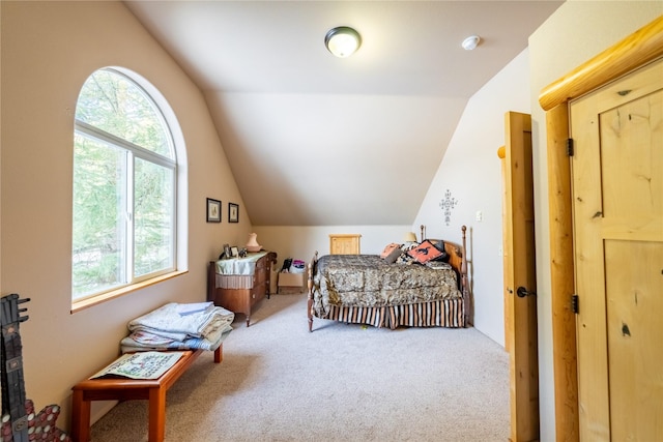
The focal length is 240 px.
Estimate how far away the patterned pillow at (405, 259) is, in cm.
348.0
